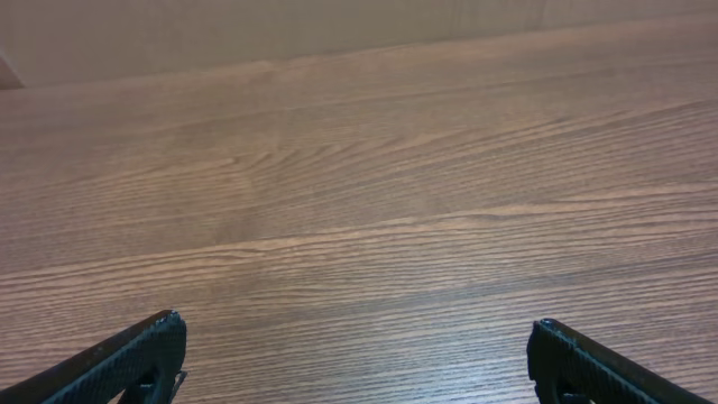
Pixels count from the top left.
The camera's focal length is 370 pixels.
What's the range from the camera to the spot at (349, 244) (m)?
about 0.295 m
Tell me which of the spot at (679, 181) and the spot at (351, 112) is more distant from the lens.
the spot at (351, 112)
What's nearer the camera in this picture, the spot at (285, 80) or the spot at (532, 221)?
the spot at (532, 221)
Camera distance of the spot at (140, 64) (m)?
about 0.554 m
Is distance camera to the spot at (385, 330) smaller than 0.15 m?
nope
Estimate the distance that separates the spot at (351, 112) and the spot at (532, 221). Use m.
about 0.243 m
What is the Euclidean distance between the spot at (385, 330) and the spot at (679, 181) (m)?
about 0.298 m
